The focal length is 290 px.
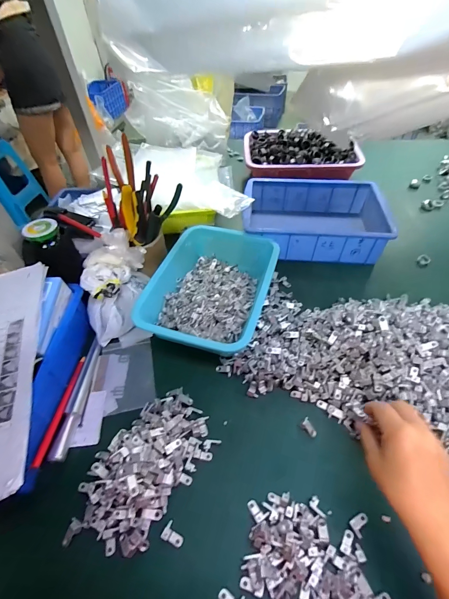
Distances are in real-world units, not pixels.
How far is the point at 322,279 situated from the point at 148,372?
1.288 ft

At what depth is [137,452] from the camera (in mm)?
350

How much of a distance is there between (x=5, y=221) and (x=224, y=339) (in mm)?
384

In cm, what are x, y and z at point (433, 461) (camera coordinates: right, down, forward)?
(19.5, 15.1, 27.1)

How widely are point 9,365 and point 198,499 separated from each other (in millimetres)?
291

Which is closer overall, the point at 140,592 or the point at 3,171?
the point at 140,592

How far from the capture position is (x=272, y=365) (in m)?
0.443

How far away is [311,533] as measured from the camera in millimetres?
323

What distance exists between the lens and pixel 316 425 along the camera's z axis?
1.327ft

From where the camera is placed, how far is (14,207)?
1.989 m

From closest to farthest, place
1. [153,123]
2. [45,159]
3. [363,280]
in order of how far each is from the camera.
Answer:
[363,280]
[153,123]
[45,159]

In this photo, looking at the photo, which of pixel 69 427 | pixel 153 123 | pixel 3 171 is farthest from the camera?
pixel 3 171

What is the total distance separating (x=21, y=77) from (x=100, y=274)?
4.371 feet

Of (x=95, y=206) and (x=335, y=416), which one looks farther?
(x=95, y=206)

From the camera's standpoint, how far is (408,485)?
0.268 m

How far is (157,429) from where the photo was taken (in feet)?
1.237

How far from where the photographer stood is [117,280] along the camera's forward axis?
0.471 metres

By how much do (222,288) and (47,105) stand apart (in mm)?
1522

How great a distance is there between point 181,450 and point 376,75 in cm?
44.1

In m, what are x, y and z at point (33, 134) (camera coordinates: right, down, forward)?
(-0.942, -0.813, 1.433)

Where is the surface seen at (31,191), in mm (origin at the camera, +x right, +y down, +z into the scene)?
(-1385, -771, 2079)

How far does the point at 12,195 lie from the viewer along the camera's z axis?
195.0 centimetres

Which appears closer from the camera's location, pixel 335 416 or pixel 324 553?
pixel 324 553
